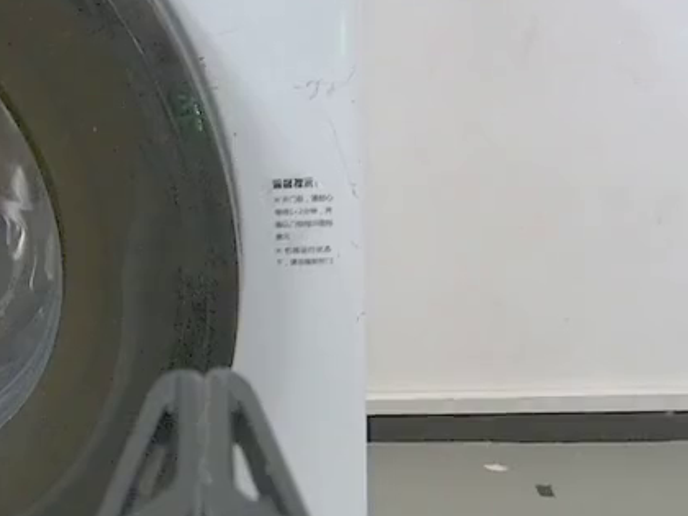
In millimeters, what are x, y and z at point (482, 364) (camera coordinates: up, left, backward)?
(-132, -164, -1014)

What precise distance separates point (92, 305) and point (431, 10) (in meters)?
0.573

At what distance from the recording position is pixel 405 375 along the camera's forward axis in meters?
1.016

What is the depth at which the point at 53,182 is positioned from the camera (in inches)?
14.73

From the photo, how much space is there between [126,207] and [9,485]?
7.51 inches

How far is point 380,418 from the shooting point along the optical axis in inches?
40.97

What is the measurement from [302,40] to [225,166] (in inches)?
2.76

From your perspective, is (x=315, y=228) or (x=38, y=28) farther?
(x=315, y=228)

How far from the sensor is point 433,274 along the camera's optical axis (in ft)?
3.175

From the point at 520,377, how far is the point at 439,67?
0.387 metres

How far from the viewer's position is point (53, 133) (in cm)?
36.3

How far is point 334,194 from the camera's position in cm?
41.0

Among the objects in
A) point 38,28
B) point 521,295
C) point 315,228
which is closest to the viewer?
point 38,28

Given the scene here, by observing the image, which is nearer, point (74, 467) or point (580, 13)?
point (74, 467)

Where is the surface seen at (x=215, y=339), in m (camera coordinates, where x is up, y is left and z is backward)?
(-0.040, 0.062, -0.385)

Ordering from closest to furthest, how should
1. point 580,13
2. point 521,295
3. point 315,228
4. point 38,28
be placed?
1. point 38,28
2. point 315,228
3. point 580,13
4. point 521,295

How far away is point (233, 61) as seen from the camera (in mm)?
389

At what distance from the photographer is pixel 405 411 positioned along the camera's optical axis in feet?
3.387

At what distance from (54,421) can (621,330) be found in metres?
0.755

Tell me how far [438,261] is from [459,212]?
6.2 centimetres

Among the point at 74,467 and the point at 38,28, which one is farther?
the point at 74,467

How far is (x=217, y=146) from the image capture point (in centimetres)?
36.4

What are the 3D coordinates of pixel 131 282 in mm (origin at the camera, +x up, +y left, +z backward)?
(-12, 103, -383)
